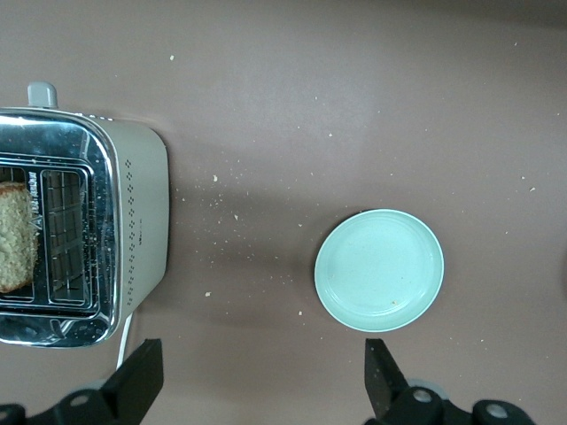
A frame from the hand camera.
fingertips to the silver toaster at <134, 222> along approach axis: 21.7cm
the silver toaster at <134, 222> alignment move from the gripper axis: 15.8cm left, then 3.6cm up
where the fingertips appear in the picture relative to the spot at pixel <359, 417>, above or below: above
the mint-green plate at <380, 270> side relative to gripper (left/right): right
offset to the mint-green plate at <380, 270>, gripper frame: 15.8cm right, then 5.6cm down, then 37.3cm forward
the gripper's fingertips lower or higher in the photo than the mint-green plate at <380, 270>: lower
